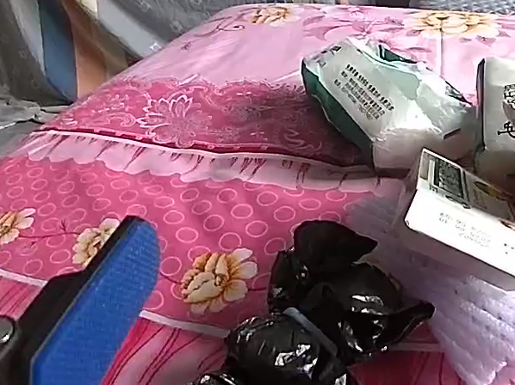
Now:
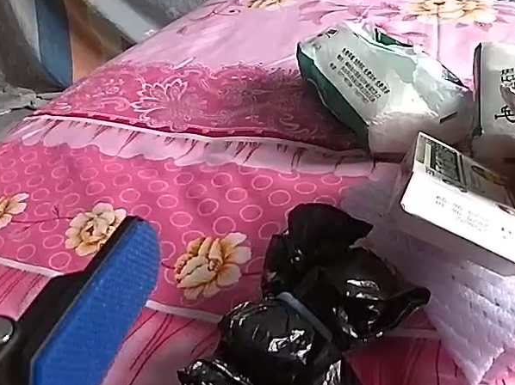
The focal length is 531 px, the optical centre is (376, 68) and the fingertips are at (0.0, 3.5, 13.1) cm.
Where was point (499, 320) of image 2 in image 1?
[501, 334]
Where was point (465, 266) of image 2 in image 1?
[468, 281]
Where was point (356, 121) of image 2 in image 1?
[360, 138]
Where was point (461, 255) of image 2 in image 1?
[464, 270]
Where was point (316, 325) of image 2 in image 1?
[322, 340]
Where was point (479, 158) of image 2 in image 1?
[482, 174]
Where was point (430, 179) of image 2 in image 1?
[433, 195]
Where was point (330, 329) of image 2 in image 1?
[335, 343]
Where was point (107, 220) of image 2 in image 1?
[110, 230]
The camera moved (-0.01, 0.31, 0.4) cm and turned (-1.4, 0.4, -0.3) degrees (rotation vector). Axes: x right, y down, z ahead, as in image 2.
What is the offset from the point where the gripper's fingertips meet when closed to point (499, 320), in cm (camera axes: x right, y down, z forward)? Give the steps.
Match in image 1: (501, 334)
Lens distortion: too large to triangulate
Depth by eye ≈ 19.8 cm
Right of the camera ≈ 5.1 cm
Down from the camera ≈ 10.5 cm
From the fingertips = (right, down, depth) − fingertips = (5.1, 10.5, 19.8) − (0.0, 3.5, 13.1) = (5.1, 7.0, 6.7) cm
Between the fingers? no
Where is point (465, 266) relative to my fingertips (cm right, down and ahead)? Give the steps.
Match in image 1: (468, 281)
Lens distortion: too large to triangulate
Depth by eye ≈ 23.0 cm
Right of the camera ≈ 4.1 cm
Down from the camera ≈ 9.2 cm
From the fingertips = (right, down, depth) − fingertips = (4.1, 9.2, 23.0) − (0.0, 3.5, 13.1) = (4.1, 5.7, 9.9) cm
Between the fingers? no
